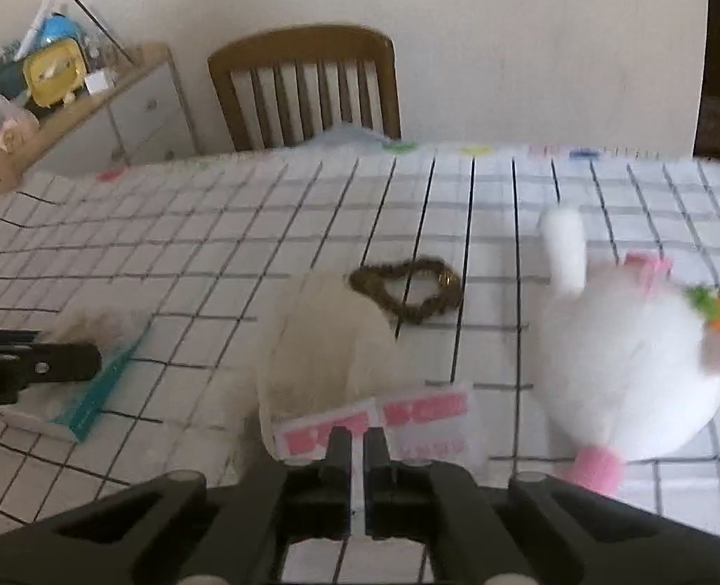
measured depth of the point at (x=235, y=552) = 63 millimetres
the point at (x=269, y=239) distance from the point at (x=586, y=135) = 990 millimetres
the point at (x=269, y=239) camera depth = 438 millimetres
